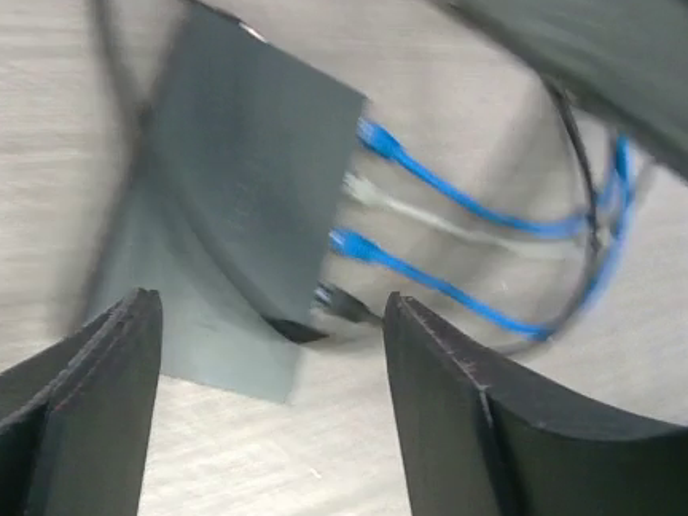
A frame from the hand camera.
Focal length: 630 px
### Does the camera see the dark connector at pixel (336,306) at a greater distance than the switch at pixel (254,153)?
Yes

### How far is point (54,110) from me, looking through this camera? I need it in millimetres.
It's 256 mm away.

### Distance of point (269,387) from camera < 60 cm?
Yes

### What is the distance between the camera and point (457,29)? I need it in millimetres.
I'd say 388 mm.

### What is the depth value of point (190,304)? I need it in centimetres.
Estimated at 26.3 cm.

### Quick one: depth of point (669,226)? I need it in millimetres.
Depth: 504 mm.

